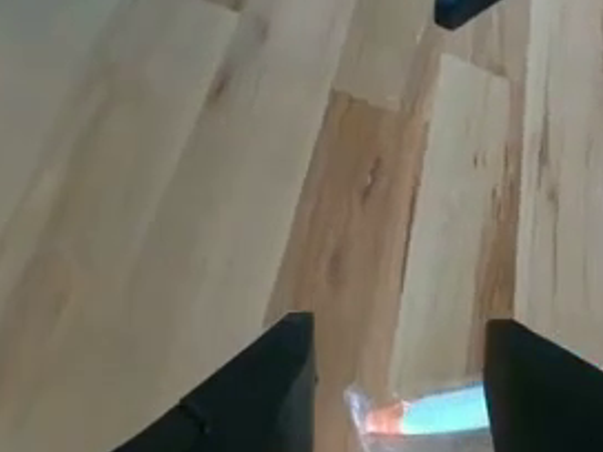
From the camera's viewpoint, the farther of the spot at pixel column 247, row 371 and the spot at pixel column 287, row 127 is the spot at pixel column 287, row 127.
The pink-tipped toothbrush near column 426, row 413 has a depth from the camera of 232 mm.
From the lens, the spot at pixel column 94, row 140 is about 249 mm away.
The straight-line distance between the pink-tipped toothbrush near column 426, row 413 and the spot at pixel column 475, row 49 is 189 mm.
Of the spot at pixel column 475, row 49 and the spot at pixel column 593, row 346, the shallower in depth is the spot at pixel column 593, row 346.
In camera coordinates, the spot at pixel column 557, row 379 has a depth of 80 mm.
